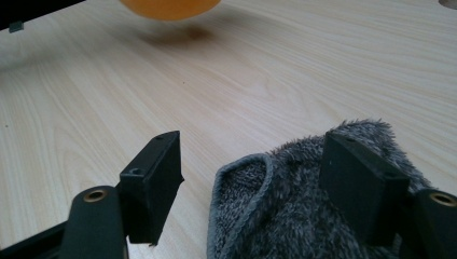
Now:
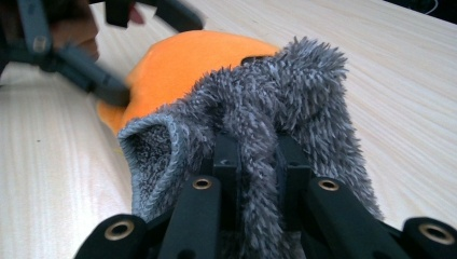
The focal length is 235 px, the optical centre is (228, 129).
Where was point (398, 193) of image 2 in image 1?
[316, 101]
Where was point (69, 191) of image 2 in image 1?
[38, 155]
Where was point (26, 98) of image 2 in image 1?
out of view
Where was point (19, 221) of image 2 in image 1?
out of view
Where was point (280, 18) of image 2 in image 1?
out of view
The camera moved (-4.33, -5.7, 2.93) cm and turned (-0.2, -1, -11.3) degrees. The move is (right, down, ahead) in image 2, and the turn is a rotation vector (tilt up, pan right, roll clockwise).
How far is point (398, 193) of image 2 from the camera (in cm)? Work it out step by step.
Match in image 1: (316, 101)
Lens distortion: small
Without the rotation = (316, 101) rotated by (0.2, 1, 11.3) degrees = (325, 118)
Disparity in y = 118 - 193 = -75 px
Pixels from centre = 118 - 129 = -11 px
Depth = (focal length * move down - pixels from centre * move ahead) / disparity = (235 * (-5.7) - (-11) * 2.93) / (-75) = (-1339.5 - (-32.23)) / (-75) = -1307.27 / (-75) = 17.4 cm
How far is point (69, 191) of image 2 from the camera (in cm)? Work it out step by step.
Match in image 1: (38, 155)
Lens distortion: small
Without the rotation = (38, 155) rotated by (0.2, 1, 11.3) degrees = (43, 117)
Disparity in y = 117 - 191 = -74 px
Pixels from centre = 117 - 129 = -12 px
Depth = (focal length * move down - pixels from centre * move ahead) / disparity = (235 * (-5.7) - (-12) * 2.93) / (-74) = (-1339.5 - (-35.16)) / (-74) = -1304.34 / (-74) = 17.6 cm
